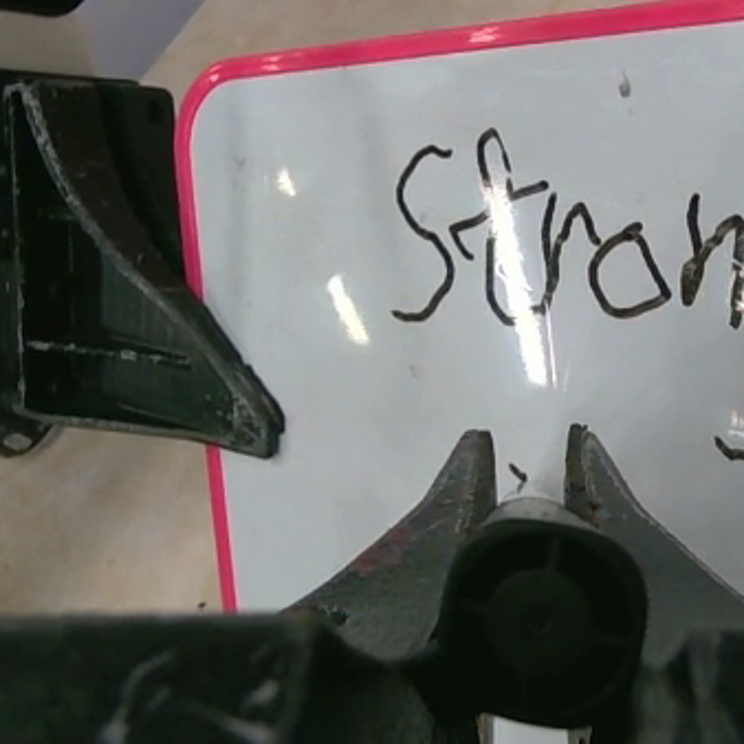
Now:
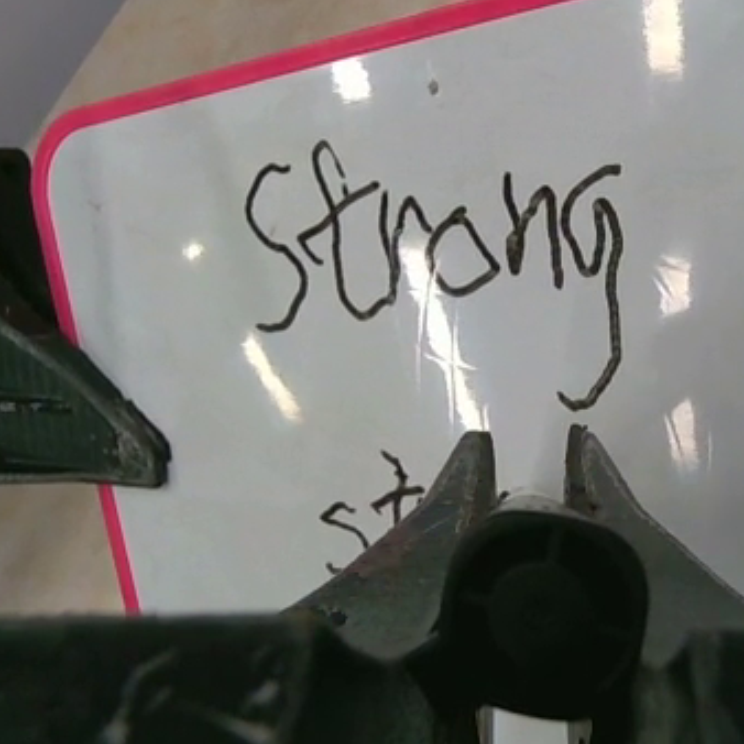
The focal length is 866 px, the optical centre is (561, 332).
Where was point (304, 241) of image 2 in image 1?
[457, 232]
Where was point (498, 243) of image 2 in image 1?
[673, 268]
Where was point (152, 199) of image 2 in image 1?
[299, 165]
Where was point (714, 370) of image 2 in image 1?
out of view
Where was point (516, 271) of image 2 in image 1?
[688, 302]
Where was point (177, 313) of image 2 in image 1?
[308, 287]
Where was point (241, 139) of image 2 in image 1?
[401, 115]
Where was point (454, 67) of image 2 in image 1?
[651, 71]
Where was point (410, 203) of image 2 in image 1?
[580, 210]
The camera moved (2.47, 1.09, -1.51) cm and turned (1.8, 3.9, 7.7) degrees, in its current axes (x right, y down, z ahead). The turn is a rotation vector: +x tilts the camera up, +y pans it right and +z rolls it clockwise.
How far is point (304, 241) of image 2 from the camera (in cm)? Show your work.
In image 1: (457, 232)
Lens distortion: small
Without the rotation = (457, 232) rotated by (-1.8, -3.9, -7.7) degrees = (386, 277)
Disparity in x = 386 - 304 = 82 px
Pixels from centre = 386 - 561 = -175 px
Depth = (focal length · move right - pixels from centre · move ahead) / disparity = (866 · 2.47 - (-175) · (-1.51)) / 82 = (2139.02 - 264.25) / 82 = 1874.77 / 82 = 22.9 cm
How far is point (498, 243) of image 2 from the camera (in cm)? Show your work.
In image 1: (673, 268)
Lens distortion: small
Without the rotation = (673, 268) rotated by (-1.8, -3.9, -7.7) degrees = (606, 285)
Disparity in x = 606 - 498 = 108 px
Pixels from centre = 606 - 561 = 45 px
Depth = (focal length · move right - pixels from centre · move ahead) / disparity = (866 · 2.47 - 45 · (-1.51)) / 108 = (2139.02 - (-67.95)) / 108 = 2206.97 / 108 = 20.4 cm
